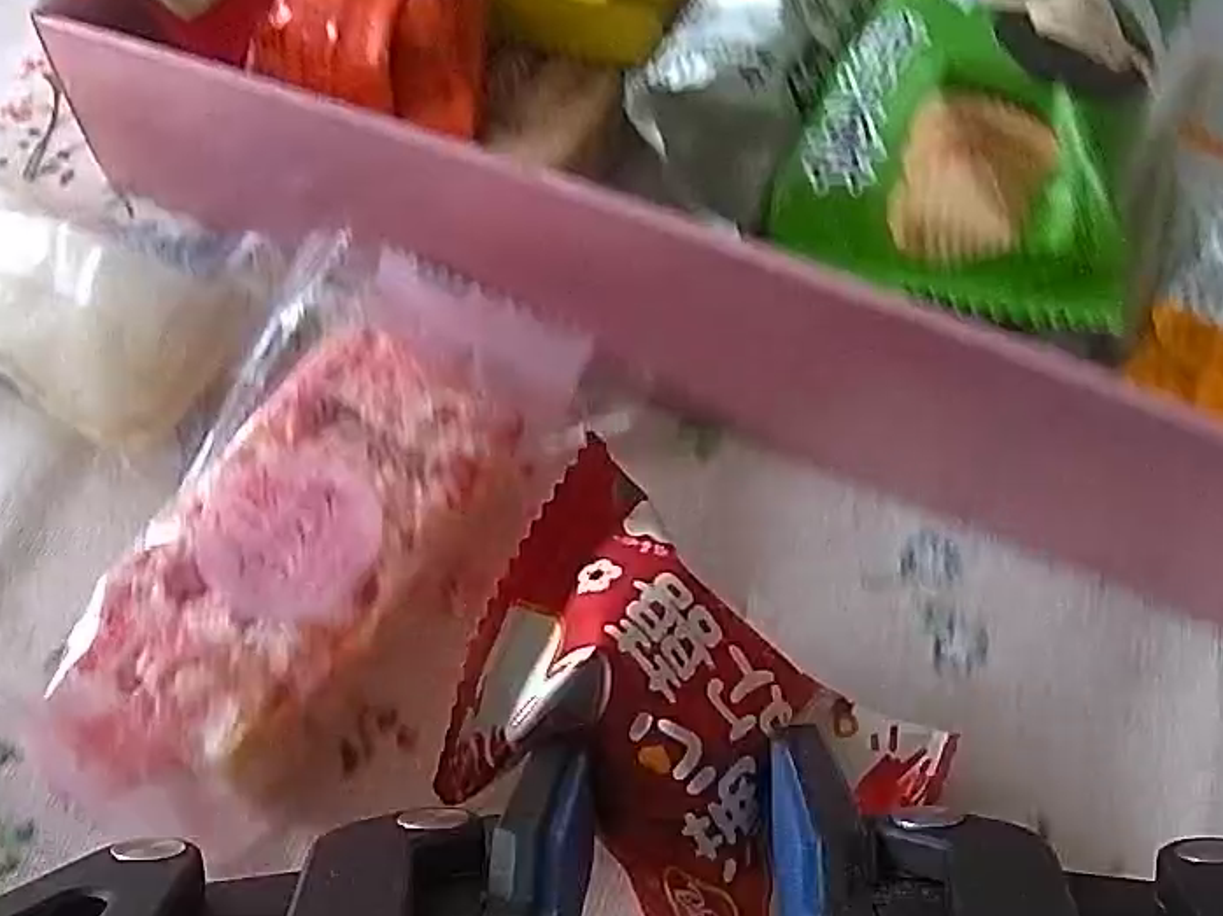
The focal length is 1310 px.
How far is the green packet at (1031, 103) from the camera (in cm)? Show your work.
Real size ≈ 5.2 cm
Opposite edges: (847, 54), (1154, 136)
Size in pixels = sqrt((1154 - 847)^2 + (136 - 54)^2) = 318 px
Depth = focal length * real size / size in pixels = 1310 * 5.2 / 318 = 21.4 cm
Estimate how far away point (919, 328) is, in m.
0.17
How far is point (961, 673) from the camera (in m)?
0.19
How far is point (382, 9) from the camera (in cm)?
21.4
